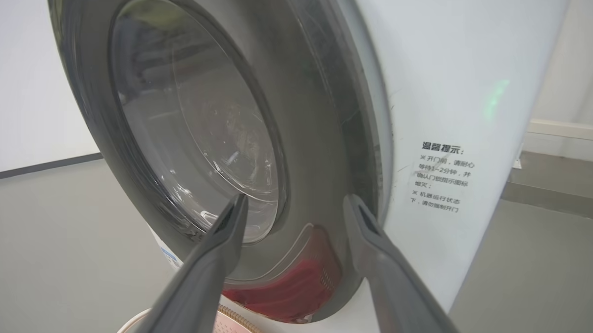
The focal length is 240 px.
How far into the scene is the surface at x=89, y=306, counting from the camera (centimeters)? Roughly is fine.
57
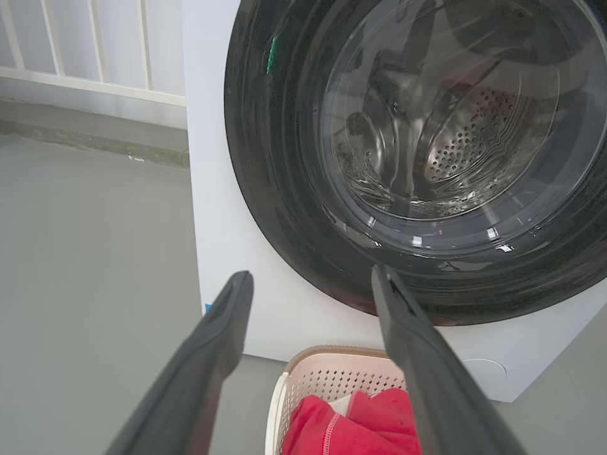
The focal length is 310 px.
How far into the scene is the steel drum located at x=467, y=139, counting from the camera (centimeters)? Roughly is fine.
34
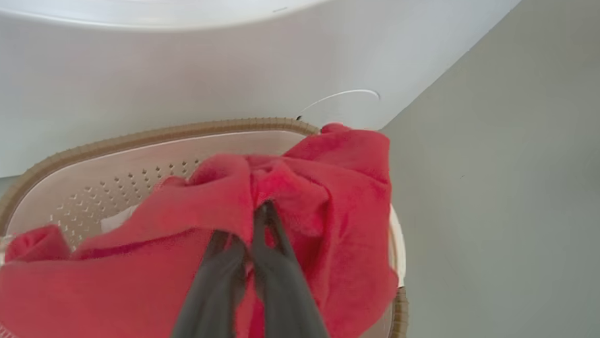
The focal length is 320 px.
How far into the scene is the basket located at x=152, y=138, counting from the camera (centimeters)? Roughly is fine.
23
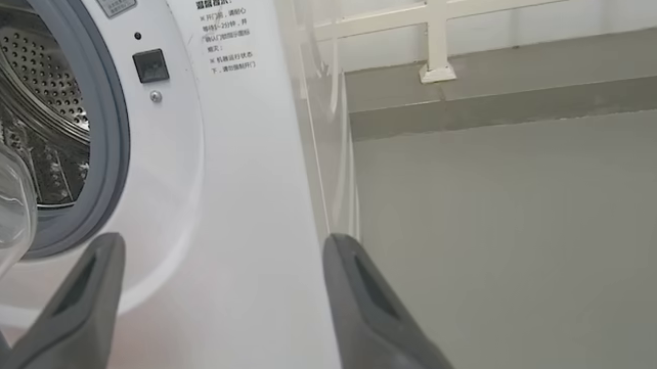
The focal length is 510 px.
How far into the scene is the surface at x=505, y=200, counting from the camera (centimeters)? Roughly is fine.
88
